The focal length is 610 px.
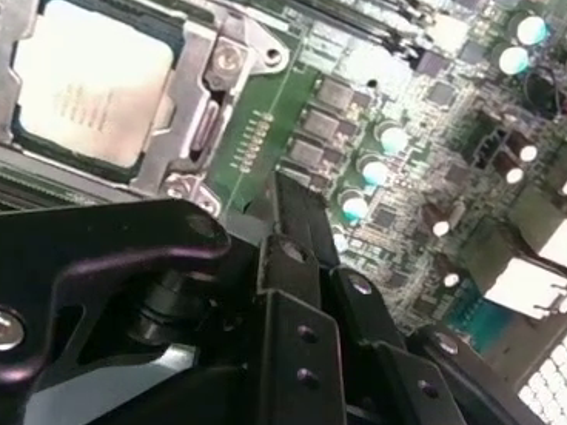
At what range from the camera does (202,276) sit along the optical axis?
0.352 feet

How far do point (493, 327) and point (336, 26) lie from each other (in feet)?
0.41

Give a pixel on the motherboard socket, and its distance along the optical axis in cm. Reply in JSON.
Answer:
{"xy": [202, 93], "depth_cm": 19.0}

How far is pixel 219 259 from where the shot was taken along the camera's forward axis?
10.8 centimetres

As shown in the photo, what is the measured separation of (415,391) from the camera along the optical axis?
0.302ft

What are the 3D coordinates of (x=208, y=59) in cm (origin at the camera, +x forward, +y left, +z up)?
(18.7, 2.3, 4.7)

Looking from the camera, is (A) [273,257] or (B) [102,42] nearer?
(A) [273,257]

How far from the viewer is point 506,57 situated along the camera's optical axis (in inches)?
7.39

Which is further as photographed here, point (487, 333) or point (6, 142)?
point (487, 333)

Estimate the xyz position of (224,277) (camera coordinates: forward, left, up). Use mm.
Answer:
(111, 11, -12)

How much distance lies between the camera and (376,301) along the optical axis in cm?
12.4

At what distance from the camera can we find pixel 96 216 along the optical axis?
0.10 m

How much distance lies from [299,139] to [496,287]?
8.0 cm

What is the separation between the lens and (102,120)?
19.1cm

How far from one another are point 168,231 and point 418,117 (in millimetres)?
124

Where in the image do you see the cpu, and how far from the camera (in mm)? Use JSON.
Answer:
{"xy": [96, 80], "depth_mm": 185}

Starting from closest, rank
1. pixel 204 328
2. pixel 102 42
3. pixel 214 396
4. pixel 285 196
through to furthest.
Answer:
pixel 214 396, pixel 204 328, pixel 285 196, pixel 102 42

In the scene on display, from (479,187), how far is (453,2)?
7.0 cm

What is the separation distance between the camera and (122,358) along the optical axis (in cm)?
10.4
